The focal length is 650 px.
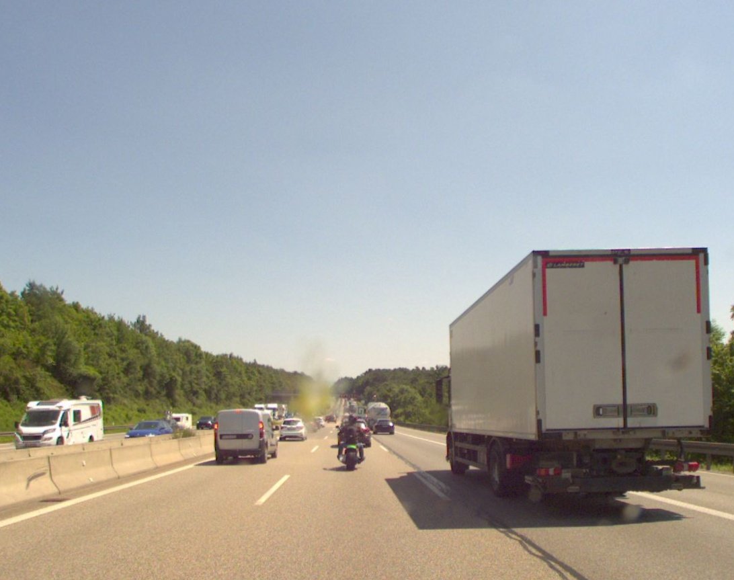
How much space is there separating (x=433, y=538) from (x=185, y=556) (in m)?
3.04

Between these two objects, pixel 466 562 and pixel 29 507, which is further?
pixel 29 507

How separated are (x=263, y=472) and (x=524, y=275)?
36.3 ft

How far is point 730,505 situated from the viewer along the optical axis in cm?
1033

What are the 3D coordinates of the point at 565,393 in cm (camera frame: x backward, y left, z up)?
(-908, -276, -145)

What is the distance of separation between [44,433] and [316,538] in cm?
2758

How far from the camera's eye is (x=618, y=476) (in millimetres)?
9653

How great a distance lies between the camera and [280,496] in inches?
482

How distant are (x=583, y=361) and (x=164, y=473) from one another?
43.7 feet

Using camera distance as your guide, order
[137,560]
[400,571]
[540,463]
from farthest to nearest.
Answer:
[540,463], [137,560], [400,571]

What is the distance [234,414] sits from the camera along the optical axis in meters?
21.2

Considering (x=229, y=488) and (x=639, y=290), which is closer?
(x=639, y=290)

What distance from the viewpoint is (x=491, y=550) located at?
281 inches

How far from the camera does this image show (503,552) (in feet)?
22.8

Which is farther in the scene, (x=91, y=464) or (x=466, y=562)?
(x=91, y=464)

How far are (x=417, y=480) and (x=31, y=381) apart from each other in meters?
63.9

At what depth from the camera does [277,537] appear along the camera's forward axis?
25.9 feet

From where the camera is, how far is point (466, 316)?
47.9 feet

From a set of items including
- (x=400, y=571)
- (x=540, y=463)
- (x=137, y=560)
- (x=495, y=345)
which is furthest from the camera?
(x=495, y=345)

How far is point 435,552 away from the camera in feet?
22.9

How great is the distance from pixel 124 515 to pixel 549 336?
7.21 metres

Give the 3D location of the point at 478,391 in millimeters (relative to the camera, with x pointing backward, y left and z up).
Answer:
(-13582, -2315, -2131)

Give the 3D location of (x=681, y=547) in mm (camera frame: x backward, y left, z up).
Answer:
(-7136, -3585, -2887)
